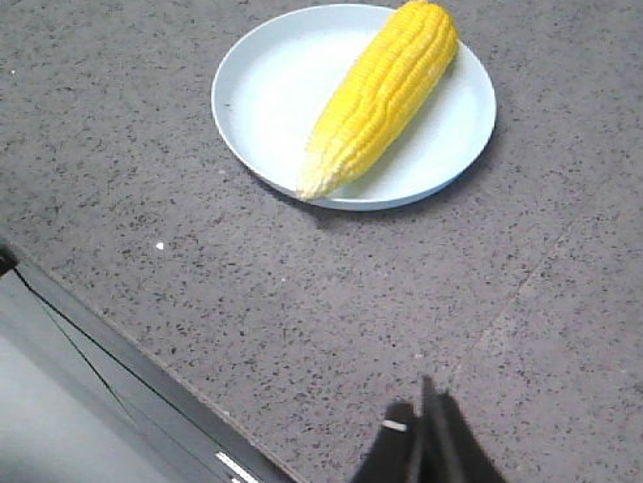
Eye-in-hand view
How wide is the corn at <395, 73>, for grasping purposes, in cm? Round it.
5
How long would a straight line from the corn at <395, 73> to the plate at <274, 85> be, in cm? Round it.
10
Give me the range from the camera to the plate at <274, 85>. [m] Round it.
0.45
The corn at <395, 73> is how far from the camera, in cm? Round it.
40
